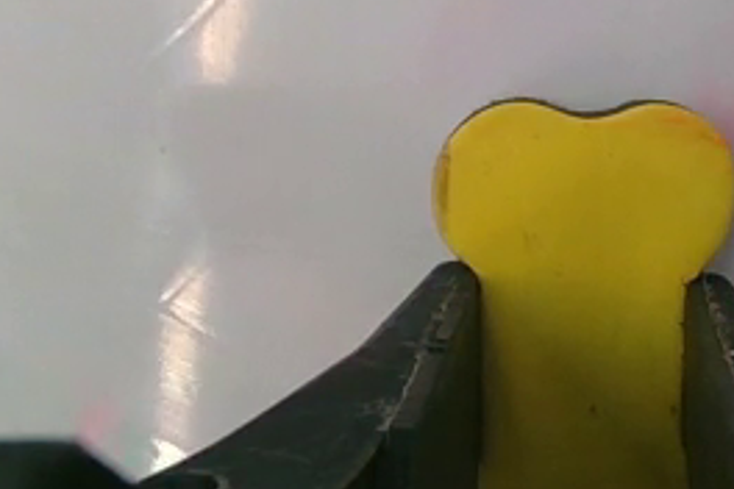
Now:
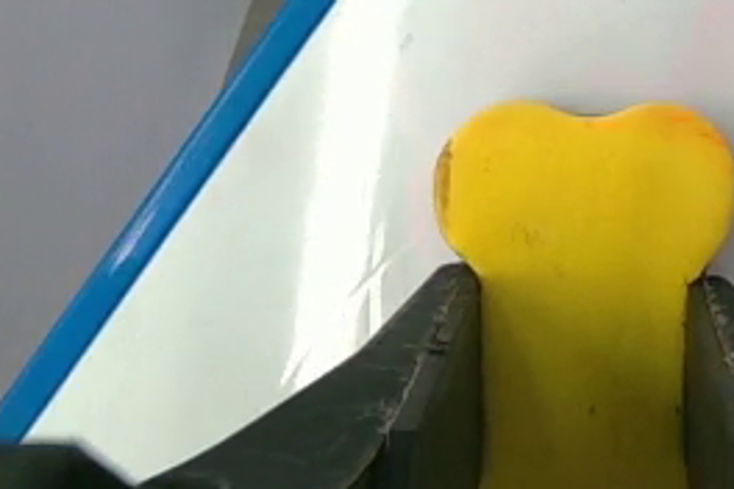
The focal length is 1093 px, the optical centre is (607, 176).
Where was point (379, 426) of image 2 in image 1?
on the gripper
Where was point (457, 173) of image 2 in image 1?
moved
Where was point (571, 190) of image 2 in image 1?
moved
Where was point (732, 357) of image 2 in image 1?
on the gripper
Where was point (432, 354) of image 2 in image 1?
on the gripper
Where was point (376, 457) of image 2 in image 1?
on the gripper
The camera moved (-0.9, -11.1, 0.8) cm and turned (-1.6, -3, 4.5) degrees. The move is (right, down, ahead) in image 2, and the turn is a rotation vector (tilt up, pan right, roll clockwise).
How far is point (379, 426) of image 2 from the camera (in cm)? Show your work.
Same point in image 1: it moves with the camera, so can't triangulate
Depth by eye ~ 9.0 cm
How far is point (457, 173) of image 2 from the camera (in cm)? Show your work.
Same point in image 1: it moved, so can't triangulate
Depth by eye ~ 13.2 cm
